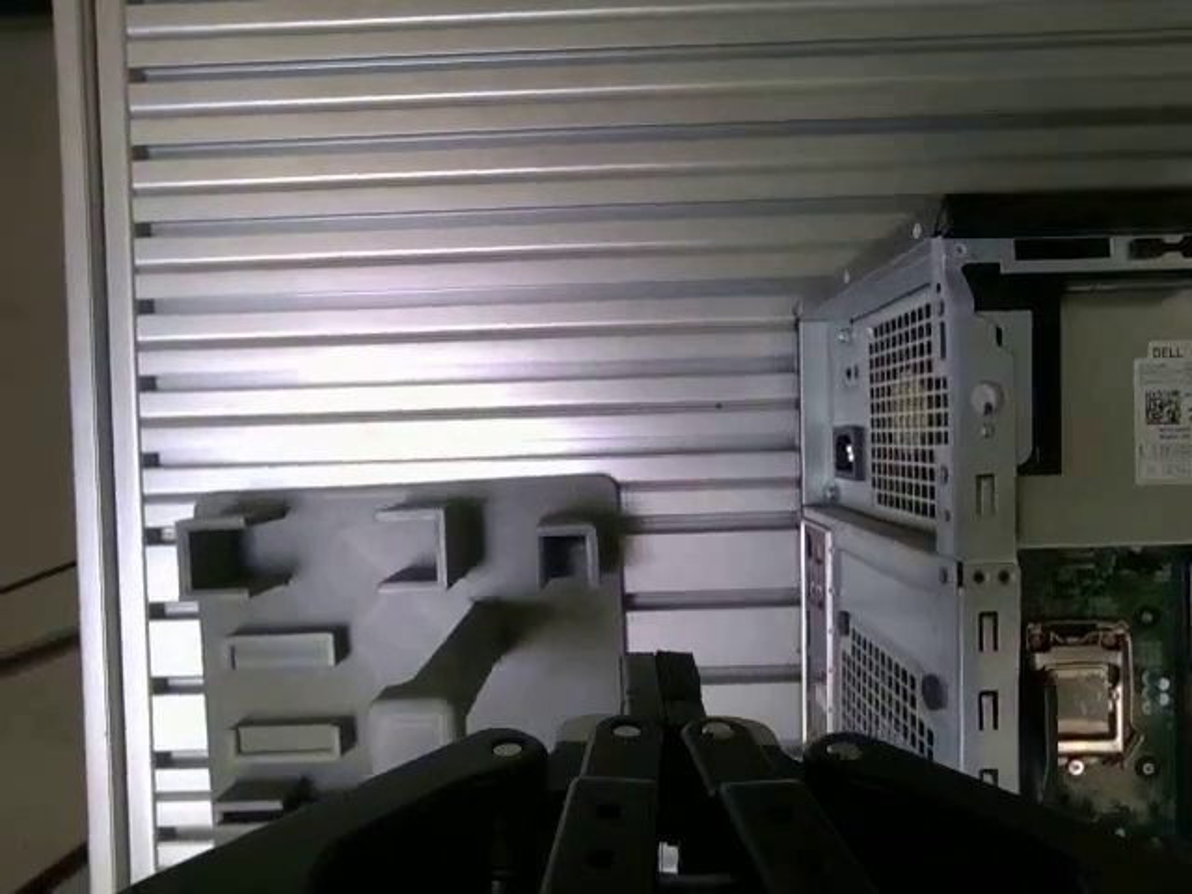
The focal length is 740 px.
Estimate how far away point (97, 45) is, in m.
0.37
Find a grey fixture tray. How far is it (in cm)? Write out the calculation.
Position in the image: (386, 623)
Edge pixels: (205, 664), (622, 640)
Span in the image = √((622 − 205)² + (664 − 640)²) = 418 px
Actual span ≈ 21.3 cm
Depth = focal length × actual span ÷ span in the image = 740 × 21.3 ÷ 418 = 37.7 cm
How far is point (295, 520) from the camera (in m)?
0.37
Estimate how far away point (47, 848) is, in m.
1.21
